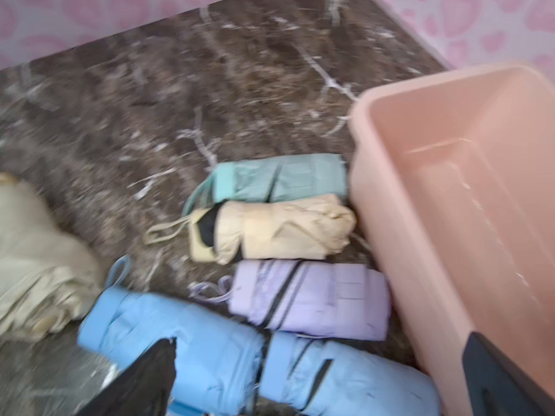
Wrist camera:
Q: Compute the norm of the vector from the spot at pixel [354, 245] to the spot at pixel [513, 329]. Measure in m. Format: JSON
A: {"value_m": 0.192}
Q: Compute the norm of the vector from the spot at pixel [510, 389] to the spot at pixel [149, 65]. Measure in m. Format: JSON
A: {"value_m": 0.527}
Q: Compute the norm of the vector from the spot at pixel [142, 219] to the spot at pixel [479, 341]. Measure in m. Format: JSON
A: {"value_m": 0.353}
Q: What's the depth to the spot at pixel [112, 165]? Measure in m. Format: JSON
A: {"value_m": 0.384}
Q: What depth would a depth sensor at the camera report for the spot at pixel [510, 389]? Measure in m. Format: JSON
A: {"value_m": 0.070}
